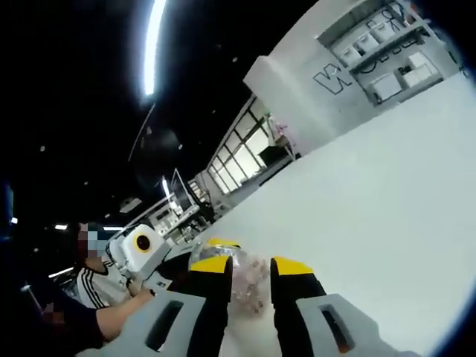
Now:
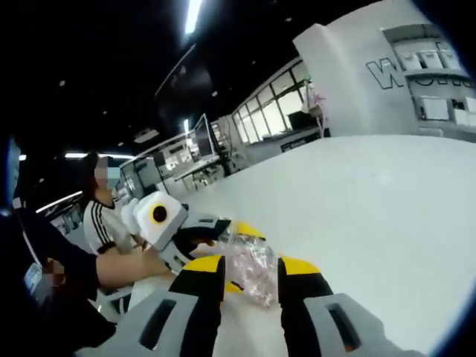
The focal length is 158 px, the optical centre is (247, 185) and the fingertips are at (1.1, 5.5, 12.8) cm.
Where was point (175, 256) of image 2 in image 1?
[159, 282]
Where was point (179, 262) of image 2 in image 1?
[163, 286]
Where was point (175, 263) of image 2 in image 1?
[159, 288]
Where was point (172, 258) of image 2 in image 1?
[157, 284]
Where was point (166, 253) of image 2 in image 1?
[151, 281]
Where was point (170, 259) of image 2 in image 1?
[155, 286]
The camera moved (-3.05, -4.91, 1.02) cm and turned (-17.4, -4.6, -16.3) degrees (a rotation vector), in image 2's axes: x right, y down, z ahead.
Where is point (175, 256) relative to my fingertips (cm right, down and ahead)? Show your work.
Match in image 1: (159, 282)
Lens distortion: too large to triangulate
Depth ≈ 17.1 cm
Right of the camera ≈ -9.2 cm
Down from the camera ≈ 9.0 cm
From the fingertips = (right, down, depth) - fingertips = (-9.2, 9.0, 17.1) - (1.1, 5.5, 12.8) = (-10.3, 3.5, 4.3) cm
Between the fingers? no
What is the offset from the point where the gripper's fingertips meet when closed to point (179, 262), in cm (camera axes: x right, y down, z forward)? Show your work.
Match in image 1: (163, 286)
Lens distortion: too large to triangulate
Depth ≈ 17.0 cm
Right of the camera ≈ -8.7 cm
Down from the camera ≈ 9.8 cm
From the fingertips = (right, down, depth) - fingertips = (-8.7, 9.8, 17.0) - (1.1, 5.5, 12.8) = (-9.8, 4.3, 4.2) cm
Between the fingers? no
